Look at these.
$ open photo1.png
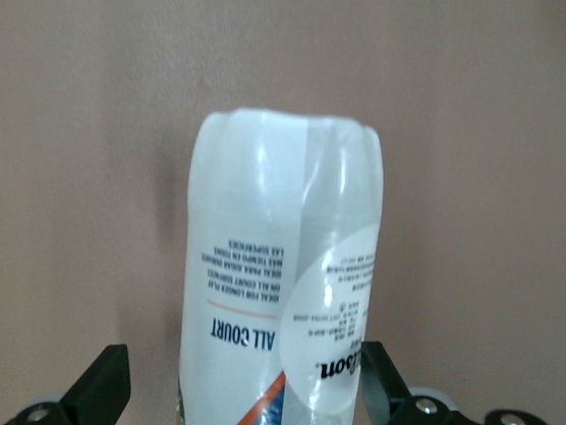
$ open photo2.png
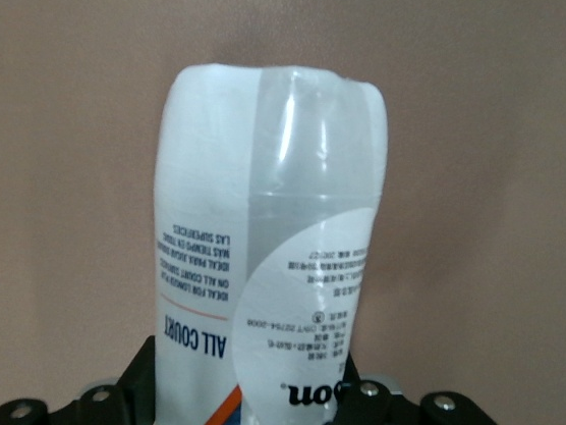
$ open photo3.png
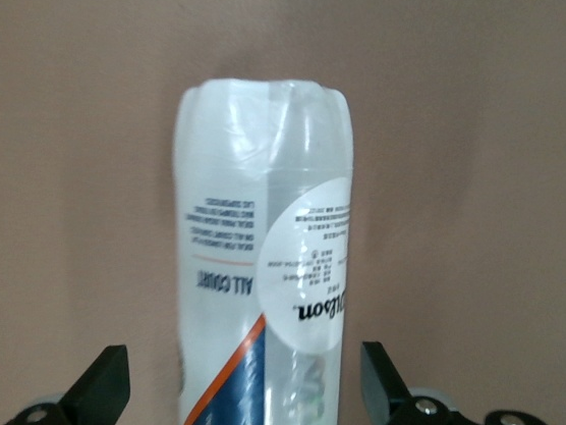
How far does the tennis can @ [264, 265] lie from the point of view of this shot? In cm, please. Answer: About 13.8 cm.
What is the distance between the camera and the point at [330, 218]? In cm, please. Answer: 14.4 cm or so.
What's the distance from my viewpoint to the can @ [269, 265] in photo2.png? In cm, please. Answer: The can @ [269, 265] in photo2.png sits about 10.3 cm away.
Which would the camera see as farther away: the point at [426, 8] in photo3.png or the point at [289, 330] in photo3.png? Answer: The point at [426, 8] in photo3.png is further away.
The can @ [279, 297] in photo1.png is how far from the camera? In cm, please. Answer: Close to 12.6 cm.
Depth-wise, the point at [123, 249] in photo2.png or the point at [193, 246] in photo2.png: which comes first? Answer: The point at [193, 246] in photo2.png sits closer.
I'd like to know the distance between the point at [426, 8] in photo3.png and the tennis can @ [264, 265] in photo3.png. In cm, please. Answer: Roughly 15.2 cm in a straight line.
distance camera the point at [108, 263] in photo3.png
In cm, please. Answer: Roughly 21.5 cm from the viewpoint.
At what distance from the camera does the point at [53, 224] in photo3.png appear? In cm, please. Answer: 21.1 cm from the camera.
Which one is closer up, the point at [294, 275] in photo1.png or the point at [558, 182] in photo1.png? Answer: The point at [294, 275] in photo1.png is the nearer one.
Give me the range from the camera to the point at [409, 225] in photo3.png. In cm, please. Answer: Depth: 21.0 cm.
